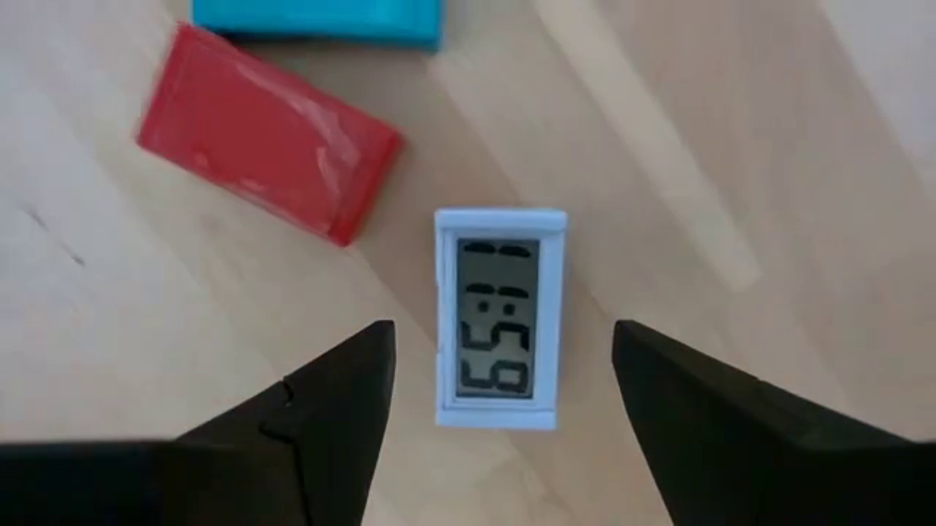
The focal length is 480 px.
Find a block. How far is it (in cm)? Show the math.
Location: (268, 138)
Edge pixels: (158, 80), (377, 190)
Apparent span = √((377 - 158)² + (190 - 80)²) = 245 px
True span ≈ 6.3 cm
Distance = focal length · true span / apparent span = 480 · 6.3 / 245 = 12.3 cm
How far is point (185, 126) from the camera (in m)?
0.124
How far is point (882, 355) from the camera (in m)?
0.143
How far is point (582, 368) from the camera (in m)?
0.148
